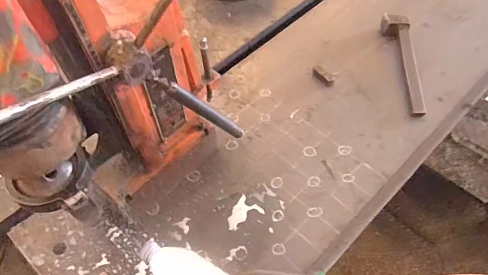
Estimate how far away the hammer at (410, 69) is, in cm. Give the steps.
Edges: (393, 13), (412, 116)
Real size across the view ≈ 25.5 cm
Size in the image = sqrt((412 - 393)^2 + (116 - 13)^2) = 105 px
Focal length ≈ 380 px
Distance from the camera = focal length * real size / size in the image = 380 * 25.5 / 105 = 92.3 cm
